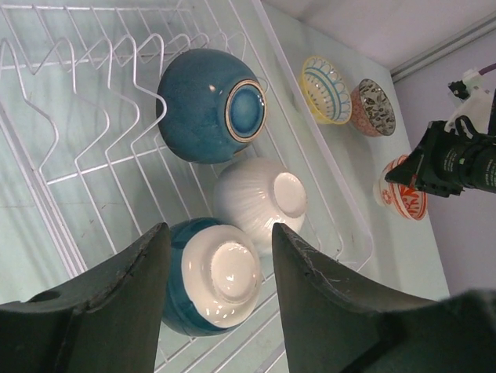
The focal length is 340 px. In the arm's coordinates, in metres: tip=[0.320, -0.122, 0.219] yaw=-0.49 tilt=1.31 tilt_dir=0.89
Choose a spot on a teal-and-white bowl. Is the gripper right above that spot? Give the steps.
Teal-and-white bowl: pixel (214, 274)
Going straight down, the gripper lands at: (90, 277)
Offset right in the image ≈ 0.081 m
Offset up in the image ≈ -0.001 m
Image right, in the arm's axes = (cos(yaw), sin(yaw)) = (cos(-0.49), sin(-0.49)) = (0.882, -0.471)
Image up, in the arm's axes = (-sin(yaw), cos(yaw)) = (0.471, 0.882)
Move = offset right · image right + offset up · image up = 0.081 · (0.882, -0.471) + (-0.001) · (0.471, 0.882) = (0.071, -0.039) m
Target = tip + move = (0.320, -0.122) + (0.071, -0.039) = (0.391, -0.161) m
Distance to move = √(0.071² + (-0.039)²) = 0.081 m
Lined up (within 0.02 m)? 0.081 ≥ 0.02, so no
